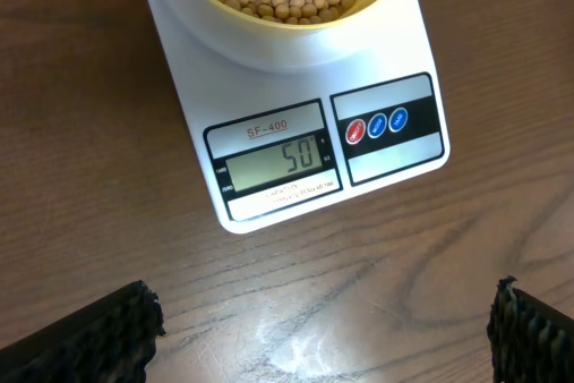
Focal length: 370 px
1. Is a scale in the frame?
yes
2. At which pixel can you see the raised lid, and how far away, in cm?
raised lid not visible
